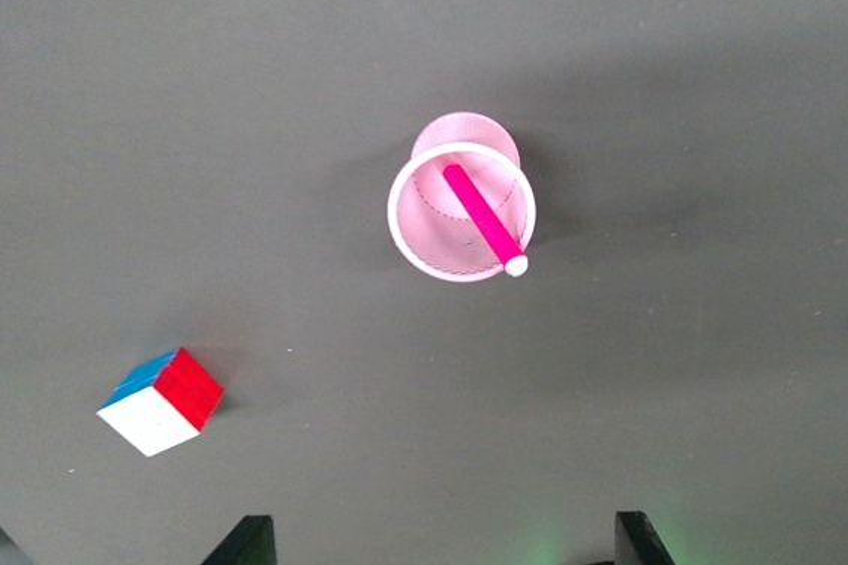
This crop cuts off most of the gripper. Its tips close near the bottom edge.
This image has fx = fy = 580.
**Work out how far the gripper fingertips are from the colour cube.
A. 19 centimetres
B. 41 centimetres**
B

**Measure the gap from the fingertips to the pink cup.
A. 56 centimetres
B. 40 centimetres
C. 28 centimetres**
C

